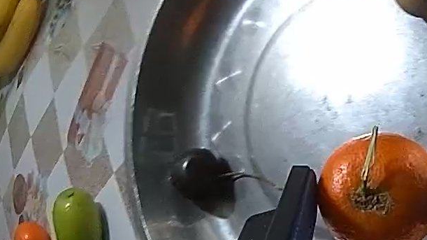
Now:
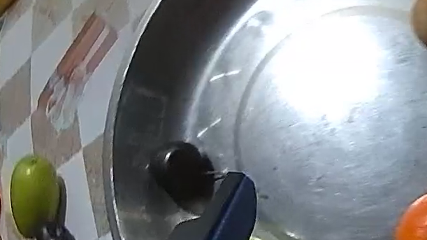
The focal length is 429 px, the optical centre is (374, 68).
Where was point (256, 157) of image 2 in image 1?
[267, 153]
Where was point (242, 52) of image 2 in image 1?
[241, 52]
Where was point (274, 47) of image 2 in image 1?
[269, 42]
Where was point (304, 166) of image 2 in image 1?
[313, 154]
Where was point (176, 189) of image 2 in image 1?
[198, 196]
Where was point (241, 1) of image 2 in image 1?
[231, 2]
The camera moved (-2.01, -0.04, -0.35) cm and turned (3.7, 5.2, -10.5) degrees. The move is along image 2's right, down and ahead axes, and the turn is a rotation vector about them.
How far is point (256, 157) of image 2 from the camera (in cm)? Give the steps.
In image 1: (267, 153)
Lens distortion: too large to triangulate
Depth by eye ≈ 19.0 cm
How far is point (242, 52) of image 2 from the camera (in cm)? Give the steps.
In image 1: (241, 52)
Lens distortion: too large to triangulate
Depth by eye ≈ 21.3 cm
